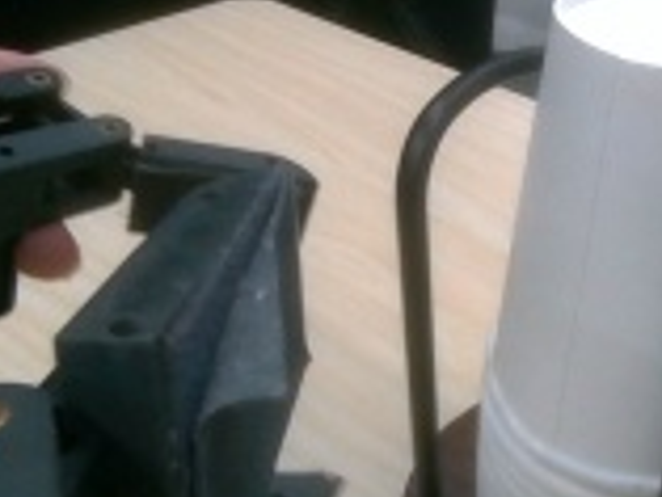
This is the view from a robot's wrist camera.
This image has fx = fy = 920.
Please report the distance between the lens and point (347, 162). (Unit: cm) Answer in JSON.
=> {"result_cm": 42.1}
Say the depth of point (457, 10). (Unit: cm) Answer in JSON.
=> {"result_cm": 147.8}
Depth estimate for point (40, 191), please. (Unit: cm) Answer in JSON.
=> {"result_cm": 19.6}
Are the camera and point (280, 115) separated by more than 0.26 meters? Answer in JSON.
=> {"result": true}
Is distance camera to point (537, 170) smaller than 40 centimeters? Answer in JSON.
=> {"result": true}
